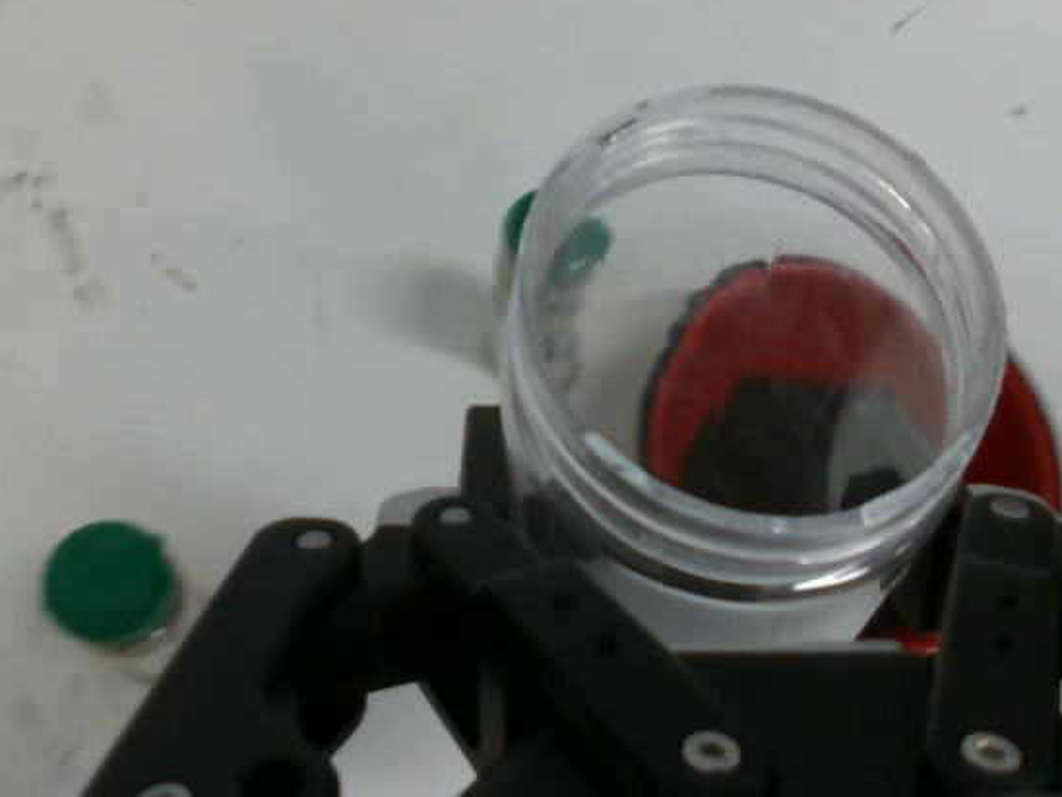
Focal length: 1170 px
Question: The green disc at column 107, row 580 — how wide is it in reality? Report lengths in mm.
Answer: 42 mm wide.

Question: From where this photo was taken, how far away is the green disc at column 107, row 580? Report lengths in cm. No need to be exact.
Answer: It's 35 cm away.

